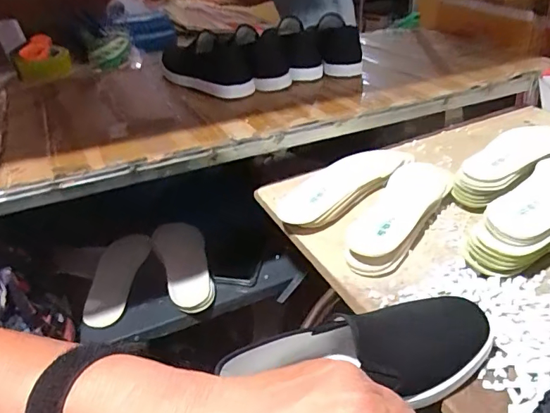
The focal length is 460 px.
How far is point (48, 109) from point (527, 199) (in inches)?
32.74

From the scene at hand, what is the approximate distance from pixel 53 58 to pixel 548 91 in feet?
3.56

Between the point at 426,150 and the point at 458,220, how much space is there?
214 mm

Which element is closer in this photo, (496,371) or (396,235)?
(496,371)

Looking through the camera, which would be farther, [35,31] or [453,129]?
[35,31]

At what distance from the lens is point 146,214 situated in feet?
3.30

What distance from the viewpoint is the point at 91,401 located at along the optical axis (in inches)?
8.39

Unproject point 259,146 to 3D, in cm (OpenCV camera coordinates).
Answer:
(-2.2, -8.8, 68.3)

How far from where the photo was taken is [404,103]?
0.77m

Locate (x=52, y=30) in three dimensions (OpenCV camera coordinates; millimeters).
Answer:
(-534, -423, 1138)

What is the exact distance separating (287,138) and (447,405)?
433 millimetres

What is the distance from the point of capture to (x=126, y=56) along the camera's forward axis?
106.1 centimetres

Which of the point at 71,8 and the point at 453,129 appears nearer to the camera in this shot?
the point at 453,129

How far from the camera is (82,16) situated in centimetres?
110.6

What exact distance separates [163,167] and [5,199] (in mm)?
194

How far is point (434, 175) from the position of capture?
64.3 centimetres

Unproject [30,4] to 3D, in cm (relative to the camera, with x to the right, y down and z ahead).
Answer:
(-58.5, -48.4, 113.7)

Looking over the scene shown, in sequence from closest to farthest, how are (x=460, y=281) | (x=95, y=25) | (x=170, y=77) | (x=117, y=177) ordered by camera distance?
(x=460, y=281), (x=117, y=177), (x=170, y=77), (x=95, y=25)

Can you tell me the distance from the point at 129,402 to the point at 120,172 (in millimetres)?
461

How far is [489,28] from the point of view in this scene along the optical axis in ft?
3.44

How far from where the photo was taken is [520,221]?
0.51m

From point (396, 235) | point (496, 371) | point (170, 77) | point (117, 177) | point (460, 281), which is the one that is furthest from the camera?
point (170, 77)

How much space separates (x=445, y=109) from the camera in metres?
0.80
